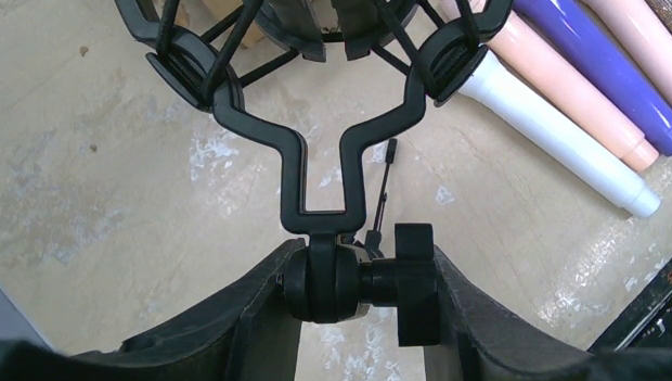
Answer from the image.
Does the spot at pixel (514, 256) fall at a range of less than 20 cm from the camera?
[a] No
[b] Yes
a

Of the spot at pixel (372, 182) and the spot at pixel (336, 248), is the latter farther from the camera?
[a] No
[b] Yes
a

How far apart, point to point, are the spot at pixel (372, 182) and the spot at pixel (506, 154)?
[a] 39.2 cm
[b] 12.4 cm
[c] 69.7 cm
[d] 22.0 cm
b

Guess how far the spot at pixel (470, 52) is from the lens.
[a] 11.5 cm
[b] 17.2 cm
a

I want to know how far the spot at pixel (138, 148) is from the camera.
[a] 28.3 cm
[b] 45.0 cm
b

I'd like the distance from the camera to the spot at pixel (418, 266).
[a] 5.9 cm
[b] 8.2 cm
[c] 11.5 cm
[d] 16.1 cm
c

